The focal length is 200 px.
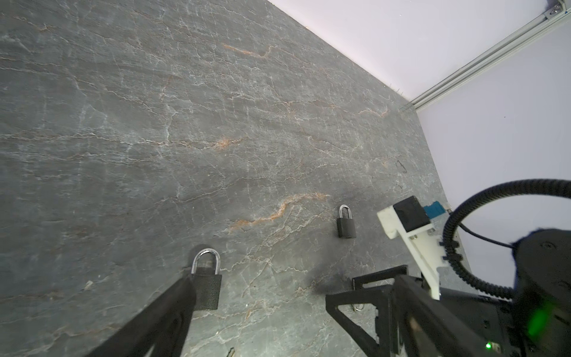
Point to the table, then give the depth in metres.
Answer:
(155,123), 0.224 metres

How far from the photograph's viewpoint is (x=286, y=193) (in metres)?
0.291

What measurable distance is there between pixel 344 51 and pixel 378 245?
507 mm

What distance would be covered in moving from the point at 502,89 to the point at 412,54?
0.278 metres

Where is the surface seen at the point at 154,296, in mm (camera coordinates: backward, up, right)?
(-176, -99, -118)

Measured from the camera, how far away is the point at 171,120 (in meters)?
0.235

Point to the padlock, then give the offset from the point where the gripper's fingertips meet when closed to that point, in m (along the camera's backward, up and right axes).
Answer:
(208, 287), offset (-0.096, -0.048, -0.076)

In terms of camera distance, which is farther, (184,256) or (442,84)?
(442,84)

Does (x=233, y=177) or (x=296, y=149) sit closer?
(x=233, y=177)

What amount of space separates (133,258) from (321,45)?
54.4cm

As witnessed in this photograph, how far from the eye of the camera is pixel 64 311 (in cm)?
14.6

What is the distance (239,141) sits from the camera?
0.908 ft

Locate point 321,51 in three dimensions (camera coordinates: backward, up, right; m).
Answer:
(-0.497, 0.287, 0.081)

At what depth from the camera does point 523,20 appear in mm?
550

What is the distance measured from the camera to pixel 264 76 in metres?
0.350

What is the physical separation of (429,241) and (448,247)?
15mm

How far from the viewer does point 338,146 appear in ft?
1.311

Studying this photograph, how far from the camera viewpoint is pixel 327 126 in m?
0.404

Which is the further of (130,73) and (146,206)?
(130,73)
